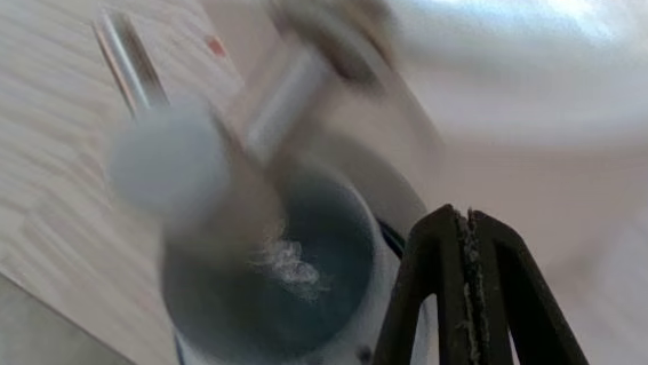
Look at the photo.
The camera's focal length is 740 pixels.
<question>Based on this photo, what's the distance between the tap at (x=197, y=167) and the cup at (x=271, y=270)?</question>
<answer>Measured in 3D, the distance from the tap at (x=197, y=167) to the cup at (x=271, y=270) is 10.7 cm.</answer>
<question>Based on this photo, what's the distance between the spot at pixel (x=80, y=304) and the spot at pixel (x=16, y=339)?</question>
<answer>Measured in 3D, the distance from the spot at pixel (x=80, y=304) to the spot at pixel (x=16, y=339) is 86.5 cm.</answer>
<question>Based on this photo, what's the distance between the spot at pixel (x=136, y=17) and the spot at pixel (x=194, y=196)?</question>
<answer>Measured in 3D, the distance from the spot at pixel (x=136, y=17) to the spot at pixel (x=194, y=196) is 35.1 cm.</answer>
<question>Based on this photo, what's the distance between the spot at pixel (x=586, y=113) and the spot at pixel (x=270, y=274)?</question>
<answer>Measured in 3D, the distance from the spot at pixel (x=586, y=113) to the spot at pixel (x=270, y=274) is 11.6 cm.</answer>
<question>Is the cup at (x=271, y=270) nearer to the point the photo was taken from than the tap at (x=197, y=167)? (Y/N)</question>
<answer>N</answer>
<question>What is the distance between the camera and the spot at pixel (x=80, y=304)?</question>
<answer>Looking through the camera, the spot at pixel (x=80, y=304) is about 41.8 cm away.</answer>
